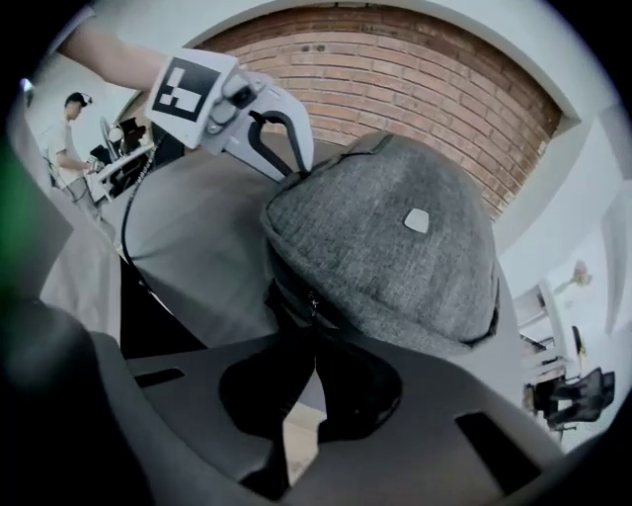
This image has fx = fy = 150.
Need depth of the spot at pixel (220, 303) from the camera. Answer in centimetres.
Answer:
That's 14.0 cm.
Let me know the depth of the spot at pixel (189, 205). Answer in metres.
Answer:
I'd estimate 0.235 m.
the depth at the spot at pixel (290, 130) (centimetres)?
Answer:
Depth: 13.2 cm.
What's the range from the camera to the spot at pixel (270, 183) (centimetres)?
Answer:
Roughly 30.3 cm.
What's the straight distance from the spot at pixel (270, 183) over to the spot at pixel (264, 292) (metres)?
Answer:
~0.252 m
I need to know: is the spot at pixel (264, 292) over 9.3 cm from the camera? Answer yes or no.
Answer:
Yes.
